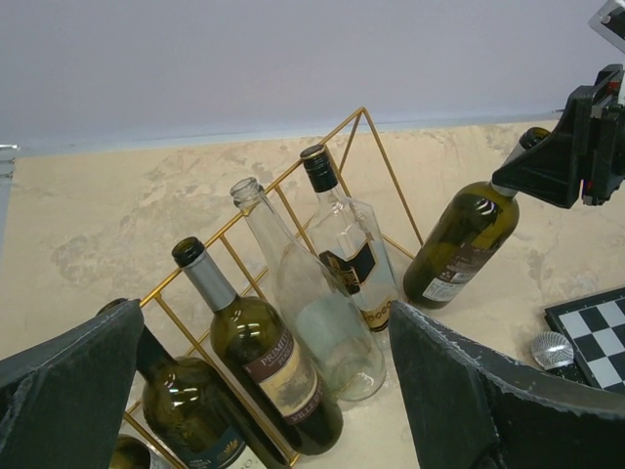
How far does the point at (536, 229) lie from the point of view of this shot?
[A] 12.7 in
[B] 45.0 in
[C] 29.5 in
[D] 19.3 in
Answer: [C]
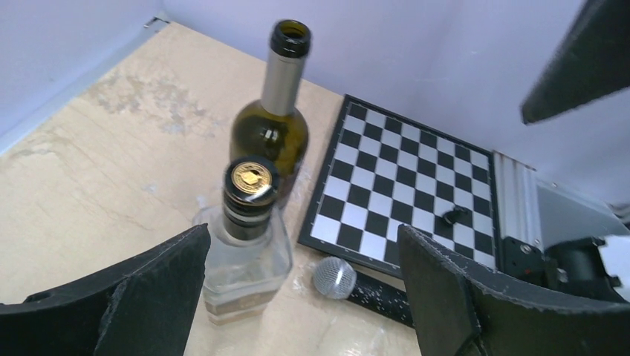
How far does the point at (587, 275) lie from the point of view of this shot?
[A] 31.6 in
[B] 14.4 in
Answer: [B]
